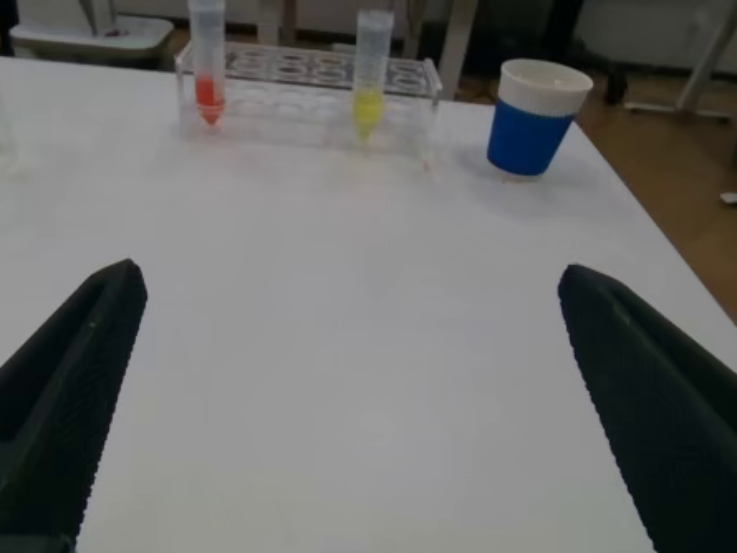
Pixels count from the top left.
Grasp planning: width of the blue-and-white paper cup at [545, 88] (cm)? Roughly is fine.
6 centimetres wide.

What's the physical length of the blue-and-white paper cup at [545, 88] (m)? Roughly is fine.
Maybe 0.10 metres.

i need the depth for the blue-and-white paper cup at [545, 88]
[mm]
The blue-and-white paper cup at [545, 88] sits about 440 millimetres away.

